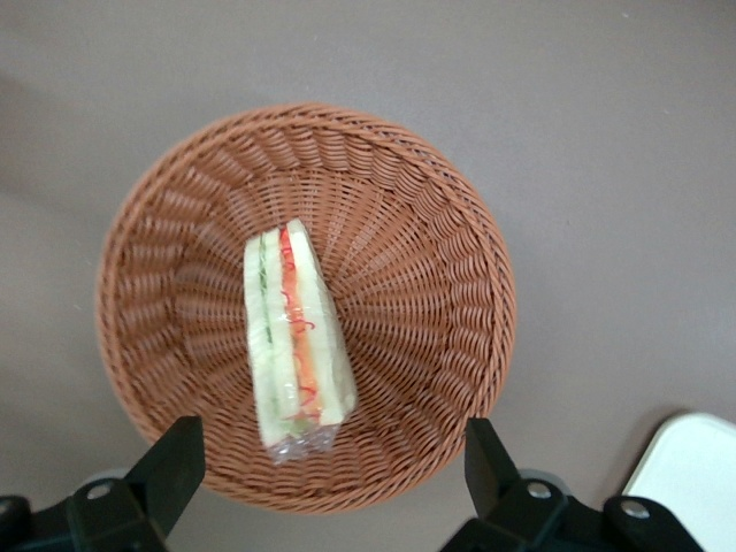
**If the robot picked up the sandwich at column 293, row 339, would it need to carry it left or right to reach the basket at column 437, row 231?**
Right.

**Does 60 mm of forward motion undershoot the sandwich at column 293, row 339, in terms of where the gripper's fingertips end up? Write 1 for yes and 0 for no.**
1

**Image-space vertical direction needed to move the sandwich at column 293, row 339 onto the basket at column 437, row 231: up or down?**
Up.

